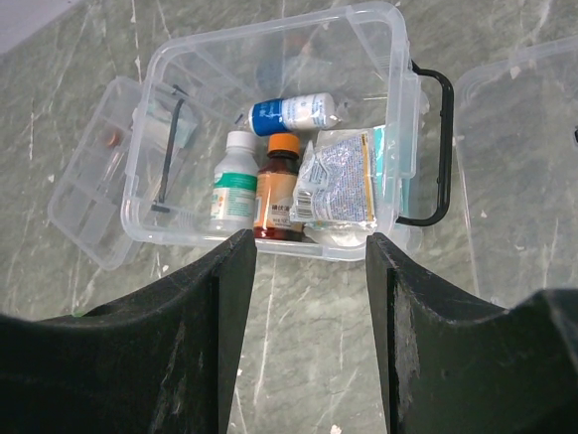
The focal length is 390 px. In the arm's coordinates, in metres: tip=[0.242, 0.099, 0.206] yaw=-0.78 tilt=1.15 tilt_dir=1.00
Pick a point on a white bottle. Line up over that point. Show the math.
White bottle: at (236, 171)
Spot straight below the gripper: (421, 261)
Error right in the image ~ -0.157 m
Error up in the image ~ 0.082 m
Image right, in the arm's axes = (cos(yaw), sin(yaw)) = (cos(-0.78), sin(-0.78)) = (0.711, -0.703)
Image up, in the arm's axes = (-sin(yaw), cos(yaw)) = (0.703, 0.711)
Move = error right * image right + error up * image up = -0.157 * (0.711, -0.703) + 0.082 * (0.703, 0.711) = (-0.054, 0.169) m
Goal = tip + move = (0.242, 0.099) + (-0.054, 0.169) = (0.188, 0.268) m
Distance to move = sqrt((-0.054)**2 + 0.169**2) = 0.177 m
Lined up before the move (within 0.02 m)? 0.177 >= 0.02, so no
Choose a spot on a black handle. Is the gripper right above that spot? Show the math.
Black handle: at (447, 113)
Spot straight below the gripper: (421, 261)
Error right in the image ~ 0.036 m
Error up in the image ~ 0.096 m
Image right, in the arm's axes = (cos(yaw), sin(yaw)) = (cos(-0.78), sin(-0.78)) = (0.711, -0.703)
Image up, in the arm's axes = (-sin(yaw), cos(yaw)) = (0.703, 0.711)
Move = error right * image right + error up * image up = 0.036 * (0.711, -0.703) + 0.096 * (0.703, 0.711) = (0.093, 0.043) m
Goal = tip + move = (0.242, 0.099) + (0.093, 0.043) = (0.335, 0.142) m
Distance to move = sqrt(0.093**2 + 0.043**2) = 0.102 m
Lined up (within 0.02 m)? 0.102 >= 0.02, so no
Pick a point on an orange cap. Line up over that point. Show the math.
Orange cap: at (283, 141)
Spot straight below the gripper: (421, 261)
Error right in the image ~ -0.113 m
Error up in the image ~ 0.108 m
Image right, in the arm's axes = (cos(yaw), sin(yaw)) = (cos(-0.78), sin(-0.78)) = (0.711, -0.703)
Image up, in the arm's axes = (-sin(yaw), cos(yaw)) = (0.703, 0.711)
Move = error right * image right + error up * image up = -0.113 * (0.711, -0.703) + 0.108 * (0.703, 0.711) = (-0.004, 0.156) m
Goal = tip + move = (0.242, 0.099) + (-0.004, 0.156) = (0.238, 0.255) m
Distance to move = sqrt((-0.004)**2 + 0.156**2) = 0.156 m
Lined up before the move (within 0.02 m)? 0.156 >= 0.02, so no
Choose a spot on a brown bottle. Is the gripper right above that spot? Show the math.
Brown bottle: at (279, 175)
Spot straight below the gripper: (421, 261)
Error right in the image ~ -0.111 m
Error up in the image ~ 0.073 m
Image right, in the arm's axes = (cos(yaw), sin(yaw)) = (cos(-0.78), sin(-0.78)) = (0.711, -0.703)
Image up, in the arm's axes = (-sin(yaw), cos(yaw)) = (0.703, 0.711)
Move = error right * image right + error up * image up = -0.111 * (0.711, -0.703) + 0.073 * (0.703, 0.711) = (-0.028, 0.130) m
Goal = tip + move = (0.242, 0.099) + (-0.028, 0.130) = (0.214, 0.229) m
Distance to move = sqrt((-0.028)**2 + 0.130**2) = 0.133 m
Lined up (within 0.02 m)? 0.133 >= 0.02, so no
